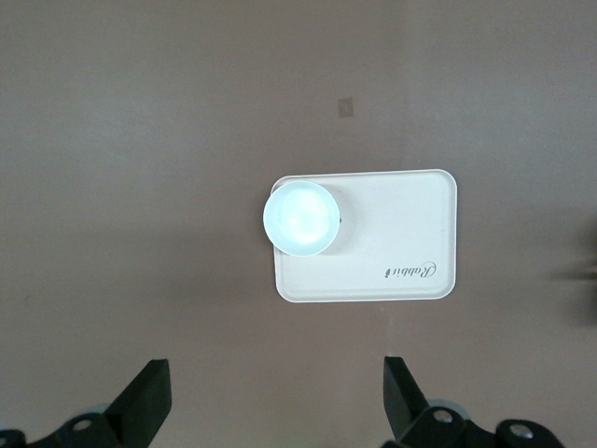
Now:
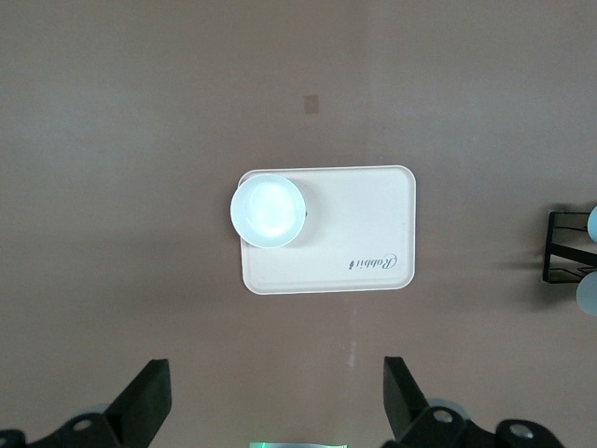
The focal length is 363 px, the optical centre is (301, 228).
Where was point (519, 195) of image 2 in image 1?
[573, 199]
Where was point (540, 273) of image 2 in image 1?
[595, 284]
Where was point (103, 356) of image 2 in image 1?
[140, 359]
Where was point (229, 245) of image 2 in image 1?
[262, 252]
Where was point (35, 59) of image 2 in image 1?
[78, 72]
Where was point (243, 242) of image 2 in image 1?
[276, 249]
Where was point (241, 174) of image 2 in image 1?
[274, 180]
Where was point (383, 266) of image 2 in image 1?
[422, 275]
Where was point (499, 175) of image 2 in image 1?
[550, 177]
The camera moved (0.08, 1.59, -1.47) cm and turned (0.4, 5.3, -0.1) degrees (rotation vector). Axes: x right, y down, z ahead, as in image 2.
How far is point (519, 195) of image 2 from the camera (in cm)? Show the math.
Match in image 1: (573, 199)
Lens distortion: small
Without the rotation = (573, 199) rotated by (-0.4, -5.3, 0.1) degrees = (524, 204)
Shift in y = 204 - 195 = 9 px, too small to triangulate
Depth ~ 63.6 cm
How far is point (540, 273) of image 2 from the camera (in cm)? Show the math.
Match in image 1: (595, 284)
Lens distortion: small
Without the rotation = (595, 284) rotated by (-0.4, -5.3, 0.1) degrees = (543, 283)
Shift in y = 283 - 273 = 10 px
Pixels from centre = 283 - 228 = 55 px
Depth = (focal length * move down - pixels from centre * move ahead) / shift = (363 * 1.59 - 55 * (-1.47)) / 10 = (577.17 - (-80.85)) / 10 = 658.02 / 10 = 65.8 cm
